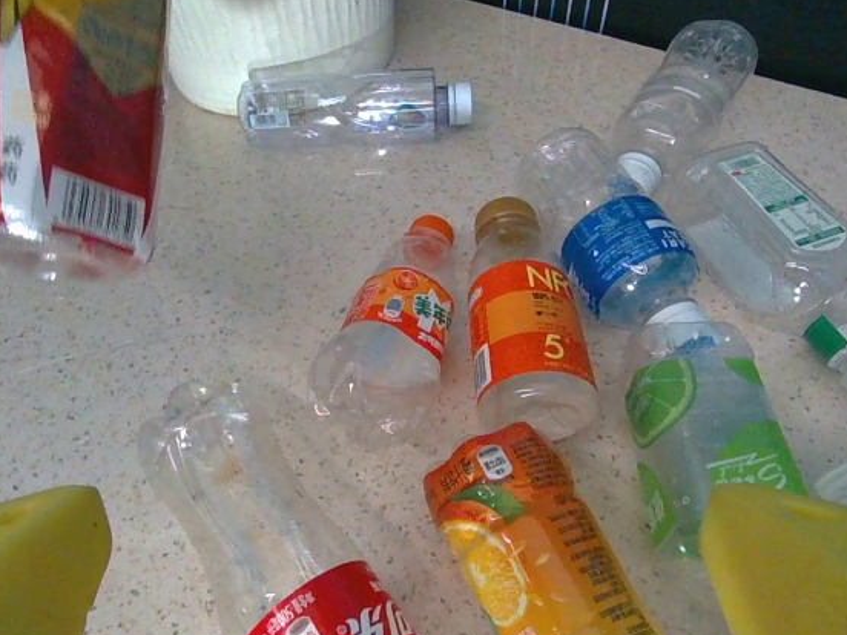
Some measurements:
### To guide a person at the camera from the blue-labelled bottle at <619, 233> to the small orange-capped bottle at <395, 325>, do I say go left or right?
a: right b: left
b

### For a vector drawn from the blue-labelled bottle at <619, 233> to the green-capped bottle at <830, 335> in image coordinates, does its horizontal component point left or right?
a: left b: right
b

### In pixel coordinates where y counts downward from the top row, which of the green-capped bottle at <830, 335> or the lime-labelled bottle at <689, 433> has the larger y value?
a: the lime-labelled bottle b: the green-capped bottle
a

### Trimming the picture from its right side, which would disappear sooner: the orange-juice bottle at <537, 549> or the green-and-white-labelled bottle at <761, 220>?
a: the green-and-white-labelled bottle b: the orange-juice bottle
a

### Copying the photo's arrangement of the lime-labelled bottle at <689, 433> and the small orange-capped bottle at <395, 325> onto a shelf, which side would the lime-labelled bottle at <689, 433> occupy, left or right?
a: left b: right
b

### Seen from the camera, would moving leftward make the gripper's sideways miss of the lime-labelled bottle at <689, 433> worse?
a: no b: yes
b

